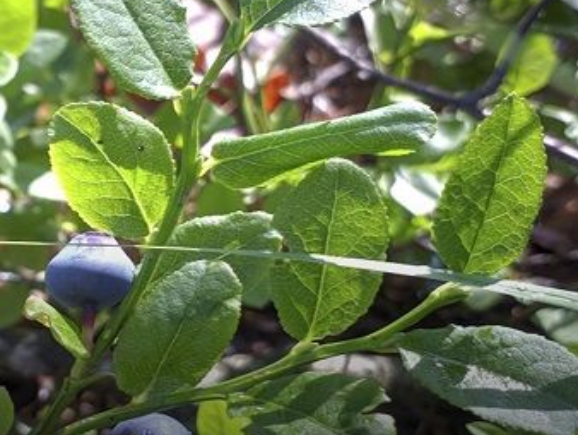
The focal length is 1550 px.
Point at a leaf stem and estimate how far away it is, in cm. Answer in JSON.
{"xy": [276, 369], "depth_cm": 14.1}
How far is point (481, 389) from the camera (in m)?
0.132
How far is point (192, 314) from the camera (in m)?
0.136
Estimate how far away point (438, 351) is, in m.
0.135
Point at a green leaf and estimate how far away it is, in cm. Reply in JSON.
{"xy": [322, 143], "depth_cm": 13.3}
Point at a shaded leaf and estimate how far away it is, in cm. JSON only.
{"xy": [178, 329], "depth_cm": 13.6}
